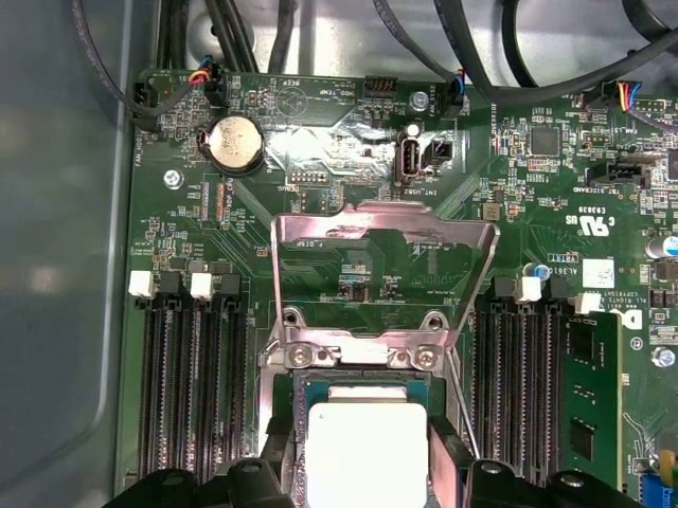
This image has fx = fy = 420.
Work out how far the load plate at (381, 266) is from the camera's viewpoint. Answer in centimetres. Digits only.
16.3
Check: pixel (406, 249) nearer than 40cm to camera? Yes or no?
Yes.
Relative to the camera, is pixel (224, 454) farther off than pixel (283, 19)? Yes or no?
No.
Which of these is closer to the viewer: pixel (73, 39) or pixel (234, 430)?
pixel (73, 39)
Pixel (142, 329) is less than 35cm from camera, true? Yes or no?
Yes.
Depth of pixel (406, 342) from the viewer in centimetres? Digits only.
15.2
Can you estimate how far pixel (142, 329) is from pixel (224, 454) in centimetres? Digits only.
5.5
